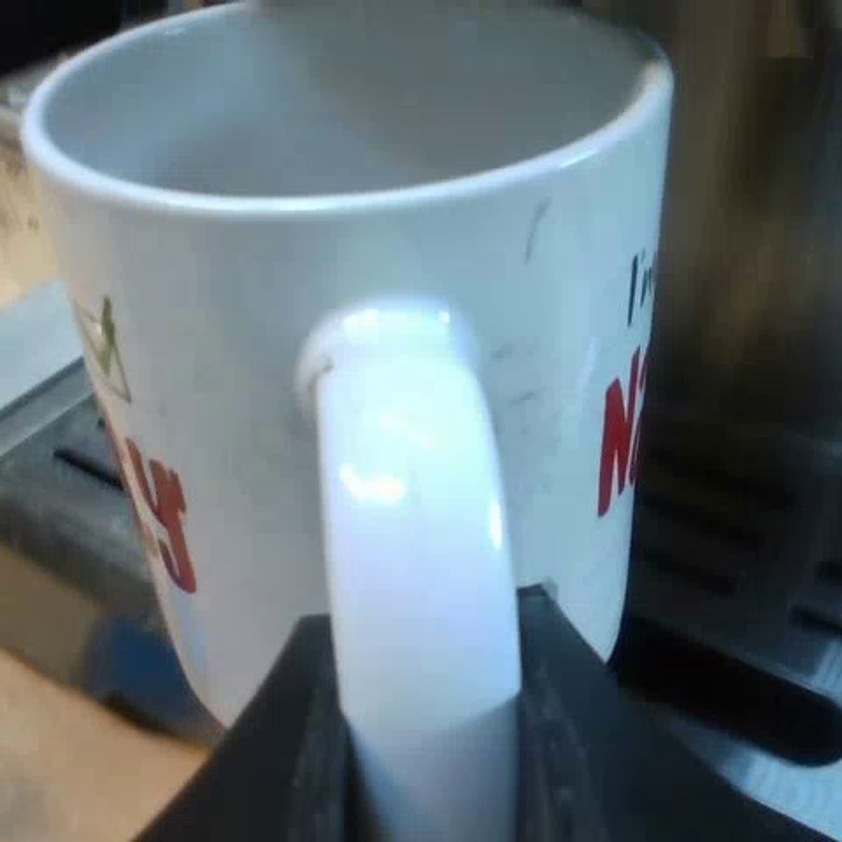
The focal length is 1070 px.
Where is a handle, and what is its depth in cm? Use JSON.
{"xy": [414, 518], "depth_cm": 8.5}
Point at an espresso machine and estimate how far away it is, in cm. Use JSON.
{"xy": [784, 649], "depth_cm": 22.0}
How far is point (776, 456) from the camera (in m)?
0.263
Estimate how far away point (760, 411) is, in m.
0.264
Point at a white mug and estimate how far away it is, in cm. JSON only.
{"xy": [355, 232], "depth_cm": 10.1}
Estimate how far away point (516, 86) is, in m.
0.155
